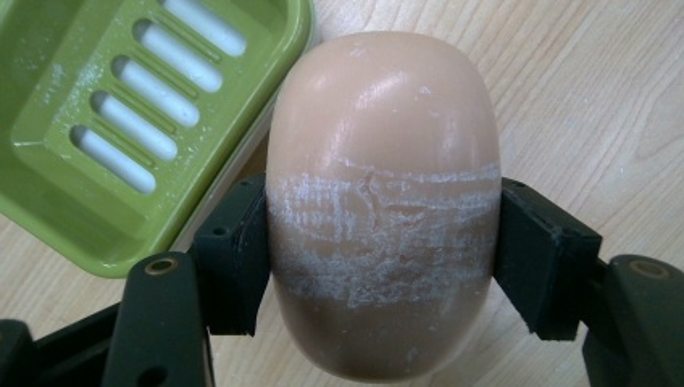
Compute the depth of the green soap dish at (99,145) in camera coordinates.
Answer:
14.4cm
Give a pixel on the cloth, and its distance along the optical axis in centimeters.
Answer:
I don't see any cloth in this image.
